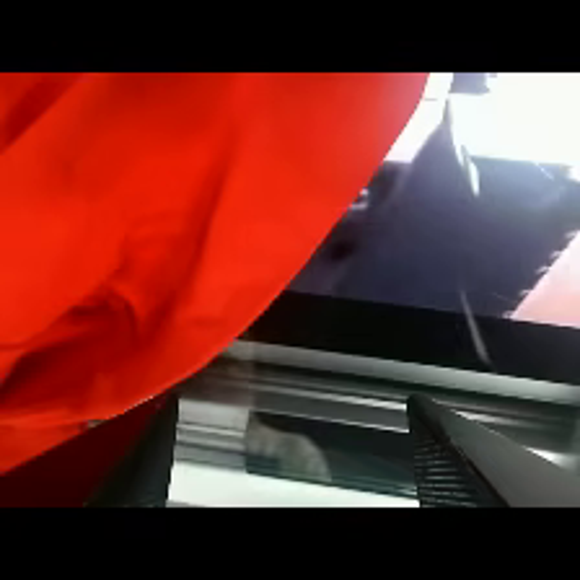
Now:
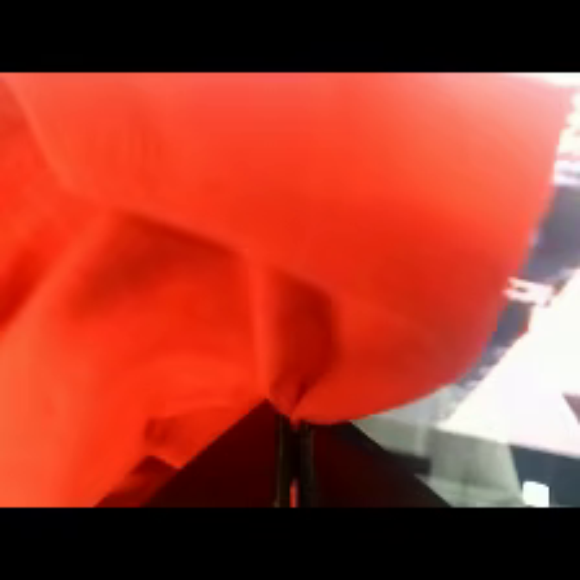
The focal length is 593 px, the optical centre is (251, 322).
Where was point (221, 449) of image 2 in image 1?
on the gripper
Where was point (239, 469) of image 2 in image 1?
on the gripper
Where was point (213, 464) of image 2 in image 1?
on the gripper
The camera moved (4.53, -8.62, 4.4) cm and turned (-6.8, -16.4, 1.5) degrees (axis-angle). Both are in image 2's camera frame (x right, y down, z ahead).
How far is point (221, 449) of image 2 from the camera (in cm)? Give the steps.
In image 1: it moves with the camera, so can't triangulate
Depth by eye ~ 12.0 cm
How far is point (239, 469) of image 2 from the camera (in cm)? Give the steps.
In image 1: it moves with the camera, so can't triangulate
Depth by eye ~ 11.2 cm
